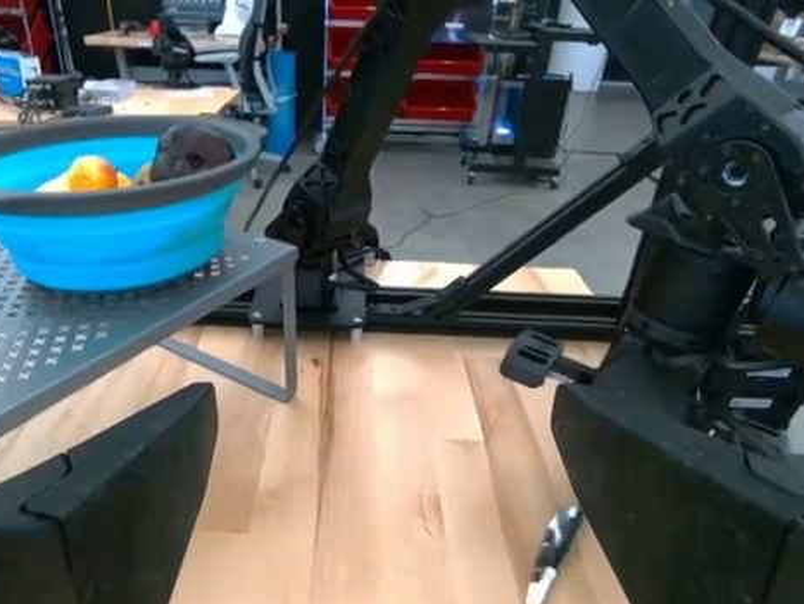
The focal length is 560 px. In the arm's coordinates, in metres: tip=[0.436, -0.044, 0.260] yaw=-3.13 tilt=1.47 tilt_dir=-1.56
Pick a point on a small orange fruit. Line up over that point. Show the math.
Small orange fruit: pixel (90, 175)
Where the gripper would land: below the picture
Offset right in the picture ≈ -0.169 m
Offset up in the picture ≈ 0.266 m
Picture right, in the arm's axes = (cos(yaw), sin(yaw)) = (cos(-3.13), sin(-3.13)) = (-1.000, -0.012)
Picture up, in the arm's axes = (-sin(yaw), cos(yaw)) = (0.012, -1.000)
Move = offset right × picture right + offset up × picture up = -0.169 × (-1.000, -0.012) + 0.266 × (0.012, -1.000) = (0.172, -0.264) m
Target = tip + move = (0.436, -0.044) + (0.172, -0.264) = (0.608, -0.308) m
Distance to move = √(0.172² + (-0.264)²) = 0.315 m
Already lined up (within 0.02 m)? 0.315 ≥ 0.02, so no
